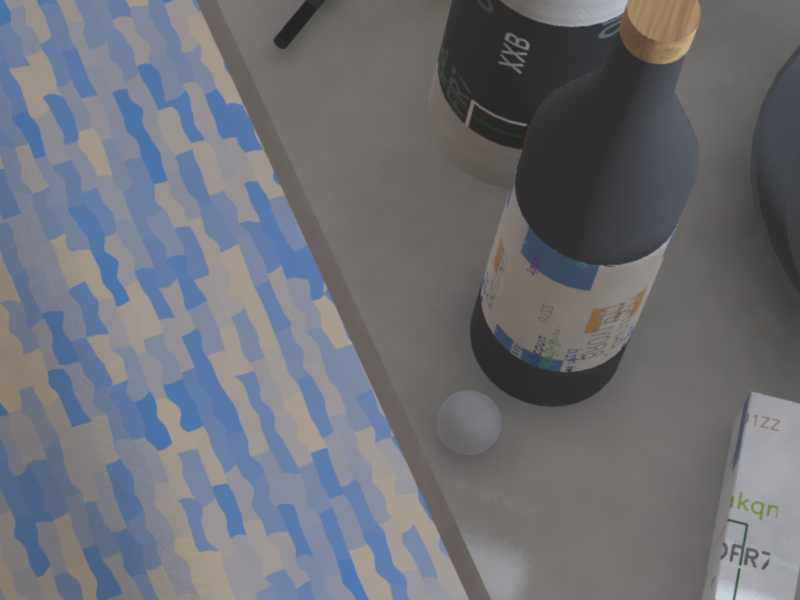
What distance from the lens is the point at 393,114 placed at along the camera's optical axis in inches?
60.56

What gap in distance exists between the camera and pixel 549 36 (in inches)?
55.02

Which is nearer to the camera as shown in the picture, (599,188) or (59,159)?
(599,188)

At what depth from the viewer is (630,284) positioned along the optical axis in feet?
4.49

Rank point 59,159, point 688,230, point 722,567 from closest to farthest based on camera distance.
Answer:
point 722,567 → point 688,230 → point 59,159

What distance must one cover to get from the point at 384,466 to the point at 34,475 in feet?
0.86

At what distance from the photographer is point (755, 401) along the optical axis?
144.4 centimetres

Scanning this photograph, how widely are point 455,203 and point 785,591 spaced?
10.35 inches

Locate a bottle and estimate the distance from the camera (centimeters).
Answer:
(590, 215), 130.7 centimeters

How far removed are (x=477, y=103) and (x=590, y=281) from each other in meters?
0.15

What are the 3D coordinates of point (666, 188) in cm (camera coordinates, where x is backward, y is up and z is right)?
(-130.6, 4.8, 11.4)

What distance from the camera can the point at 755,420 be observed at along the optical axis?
1440 millimetres

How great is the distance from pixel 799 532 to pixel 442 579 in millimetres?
872

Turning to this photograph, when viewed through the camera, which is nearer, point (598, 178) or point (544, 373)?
point (598, 178)

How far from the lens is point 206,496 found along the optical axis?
2277 mm

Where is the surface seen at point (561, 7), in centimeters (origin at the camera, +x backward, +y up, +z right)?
(-137.5, 13.2, 7.3)

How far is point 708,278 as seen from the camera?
4.977 feet

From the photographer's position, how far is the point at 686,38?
1.22m
